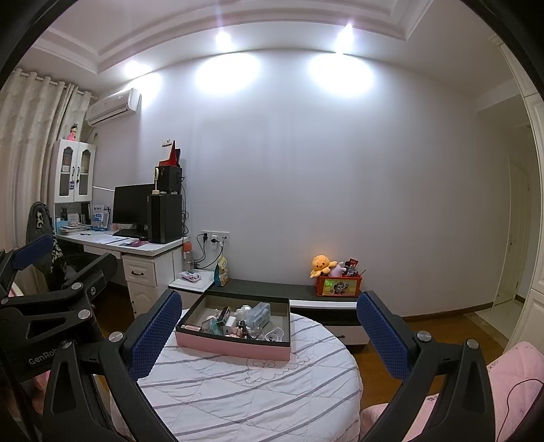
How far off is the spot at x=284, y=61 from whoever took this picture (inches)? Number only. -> 55.2
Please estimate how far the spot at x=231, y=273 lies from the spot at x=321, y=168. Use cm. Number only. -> 108.7
